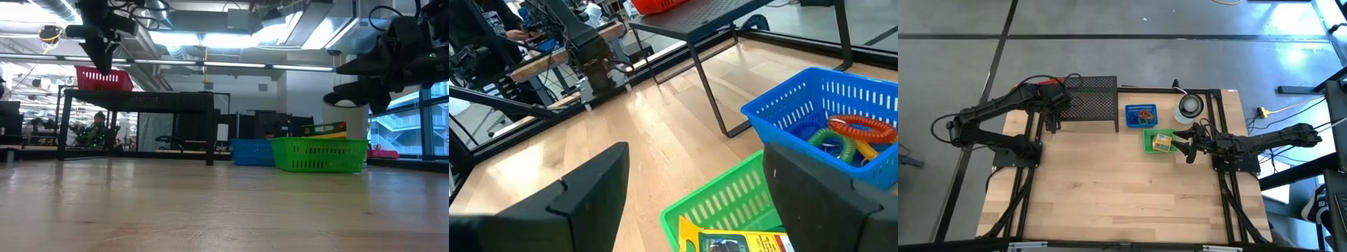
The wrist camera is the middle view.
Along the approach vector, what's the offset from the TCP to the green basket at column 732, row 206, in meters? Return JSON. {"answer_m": 0.113}
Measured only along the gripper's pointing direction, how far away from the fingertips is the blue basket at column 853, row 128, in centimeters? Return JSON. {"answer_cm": 15.8}
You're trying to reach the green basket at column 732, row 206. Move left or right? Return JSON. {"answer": "right"}
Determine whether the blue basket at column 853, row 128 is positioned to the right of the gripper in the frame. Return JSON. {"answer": true}
